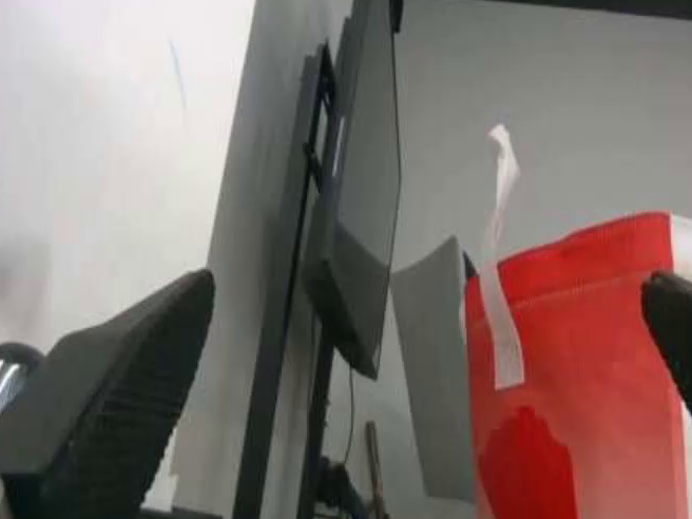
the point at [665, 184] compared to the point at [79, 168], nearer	the point at [79, 168]
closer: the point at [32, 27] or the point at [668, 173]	the point at [32, 27]
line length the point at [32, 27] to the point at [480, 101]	2.25 m
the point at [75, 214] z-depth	0.94 m
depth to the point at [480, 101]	2.81 m
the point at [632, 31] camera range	2.76 m
